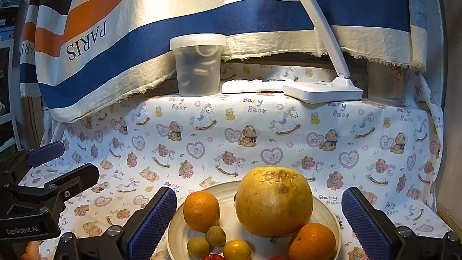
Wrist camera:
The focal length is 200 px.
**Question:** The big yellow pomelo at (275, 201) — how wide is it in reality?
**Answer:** Around 8.0 cm, I'd say.

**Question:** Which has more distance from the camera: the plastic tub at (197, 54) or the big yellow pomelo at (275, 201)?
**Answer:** The more distant is the plastic tub.

